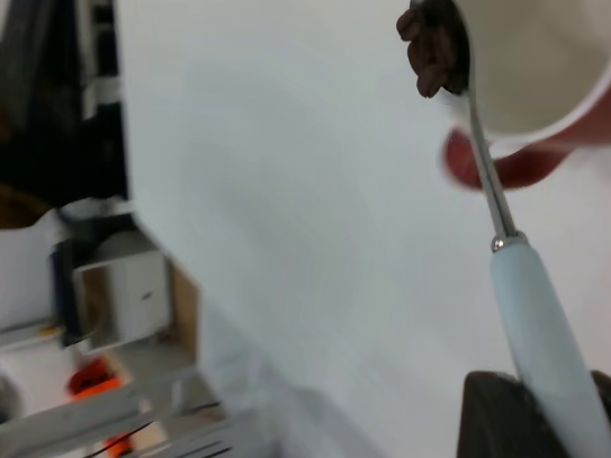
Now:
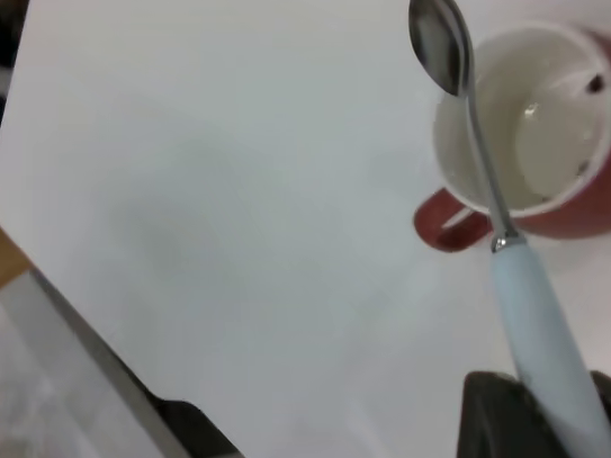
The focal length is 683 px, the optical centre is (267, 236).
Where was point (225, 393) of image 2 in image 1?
[348, 376]
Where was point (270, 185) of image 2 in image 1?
[334, 137]
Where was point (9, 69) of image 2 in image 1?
hidden
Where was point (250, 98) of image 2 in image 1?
[293, 43]
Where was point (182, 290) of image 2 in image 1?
[286, 270]
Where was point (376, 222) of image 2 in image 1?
hidden
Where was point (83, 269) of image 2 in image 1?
[207, 260]
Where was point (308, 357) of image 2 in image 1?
[415, 330]
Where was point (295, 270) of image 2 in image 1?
[379, 232]
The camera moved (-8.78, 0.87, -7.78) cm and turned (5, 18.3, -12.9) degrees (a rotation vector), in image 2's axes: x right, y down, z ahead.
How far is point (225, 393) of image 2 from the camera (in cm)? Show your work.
Same point in image 1: (348, 376)
Lens distortion: small
Without the rotation = (348, 376) rotated by (-5, -18.3, 12.9) degrees = (86, 433)
Disparity in x = 86 − 225 = -139 px
Pixels from centre = 86 − 267 = -181 px
Depth = (focal length × move right − pixels from centre × move ahead) ÷ disparity = (683 × (-8.78) − (-181) × (-7.78)) ÷ (-139) = (-5996.74 − 1408.18) ÷ (-139) = -7404.92 ÷ (-139) = 53.3 cm
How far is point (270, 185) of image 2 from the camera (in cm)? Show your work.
Same point in image 1: (334, 137)
Lens distortion: small
Without the rotation = (334, 137) rotated by (-5, -18.3, 12.9) degrees = (129, 189)
Disparity in x = 129 − 270 = -141 px
Pixels from centre = 129 − 267 = -138 px
Depth = (focal length × move right − pixels from centre × move ahead) ÷ disparity = (683 × (-8.78) − (-138) × (-7.78)) ÷ (-141) = (-5996.74 − 1073.64) ÷ (-141) = -7070.38 ÷ (-141) = 50.1 cm
